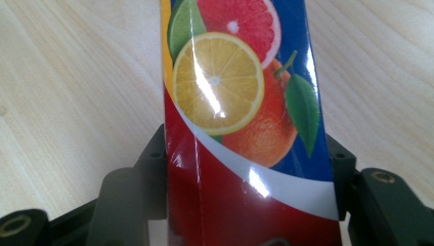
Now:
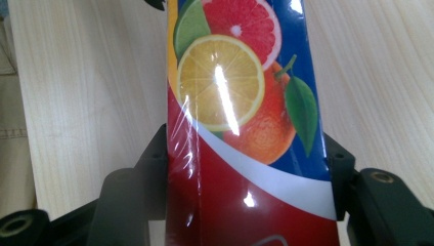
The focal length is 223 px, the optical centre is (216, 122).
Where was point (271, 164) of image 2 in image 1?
moved
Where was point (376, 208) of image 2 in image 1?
on the gripper
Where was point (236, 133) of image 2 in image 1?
moved
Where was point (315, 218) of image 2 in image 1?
moved
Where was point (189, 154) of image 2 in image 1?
moved
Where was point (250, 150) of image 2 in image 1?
moved
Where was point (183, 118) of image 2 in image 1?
moved
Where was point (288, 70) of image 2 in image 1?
moved
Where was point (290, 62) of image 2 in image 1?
moved
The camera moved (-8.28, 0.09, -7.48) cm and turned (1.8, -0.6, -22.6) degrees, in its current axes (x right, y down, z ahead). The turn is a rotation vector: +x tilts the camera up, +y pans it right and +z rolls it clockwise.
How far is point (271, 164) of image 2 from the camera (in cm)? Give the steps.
Match in image 1: it moved, so can't triangulate
Estimated depth ≈ 7.0 cm
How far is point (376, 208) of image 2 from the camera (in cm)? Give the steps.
Match in image 1: it moves with the camera, so can't triangulate
Estimated depth ≈ 5.6 cm
